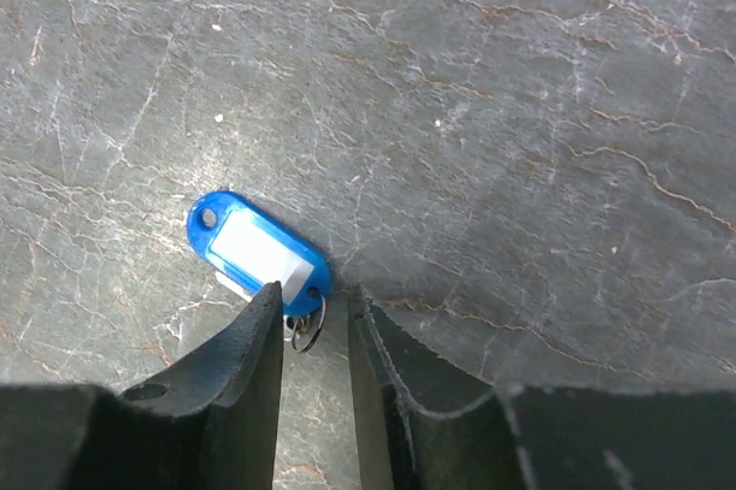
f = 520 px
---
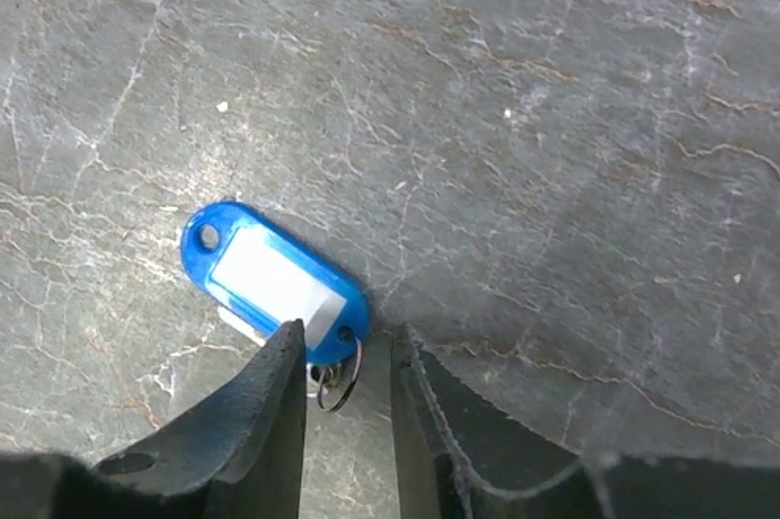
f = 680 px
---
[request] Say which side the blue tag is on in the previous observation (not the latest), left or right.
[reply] left
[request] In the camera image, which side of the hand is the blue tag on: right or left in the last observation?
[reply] left
